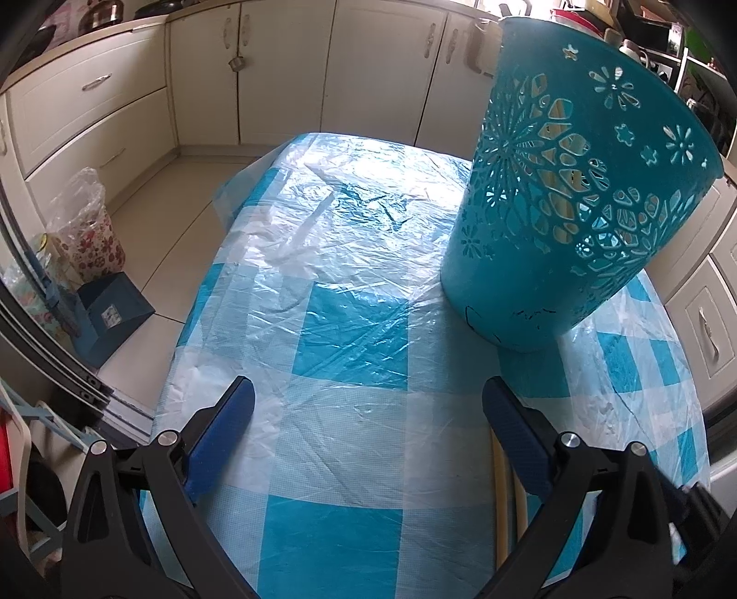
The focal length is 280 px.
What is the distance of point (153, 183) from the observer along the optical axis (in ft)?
3.018

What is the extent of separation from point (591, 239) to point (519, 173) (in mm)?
39

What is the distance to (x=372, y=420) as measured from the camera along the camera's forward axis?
0.378ft

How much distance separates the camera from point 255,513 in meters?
0.081

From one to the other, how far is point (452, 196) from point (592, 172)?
0.188 meters

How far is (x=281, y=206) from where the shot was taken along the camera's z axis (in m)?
0.187

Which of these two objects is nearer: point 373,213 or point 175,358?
point 175,358

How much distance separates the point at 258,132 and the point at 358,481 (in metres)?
1.275

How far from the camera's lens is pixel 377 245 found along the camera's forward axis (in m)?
0.182

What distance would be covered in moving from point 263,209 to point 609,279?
207 mm

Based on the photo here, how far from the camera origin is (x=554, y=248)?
9.5 cm

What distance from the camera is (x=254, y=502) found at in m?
0.083

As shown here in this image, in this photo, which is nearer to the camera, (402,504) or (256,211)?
(402,504)

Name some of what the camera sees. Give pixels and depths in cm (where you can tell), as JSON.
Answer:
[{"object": "floral bag", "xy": [88, 235]}, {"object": "teal cut-out basket", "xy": [567, 198], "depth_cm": 8.0}, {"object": "blue dustpan", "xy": [110, 318]}, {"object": "table", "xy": [350, 258], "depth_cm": 17.1}]

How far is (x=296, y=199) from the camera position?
19.6 cm

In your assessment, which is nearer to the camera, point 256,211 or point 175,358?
point 175,358

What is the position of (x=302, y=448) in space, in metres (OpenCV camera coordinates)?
(-0.026, 0.060, 0.102)

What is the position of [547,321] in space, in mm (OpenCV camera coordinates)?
(89, 11, 120)
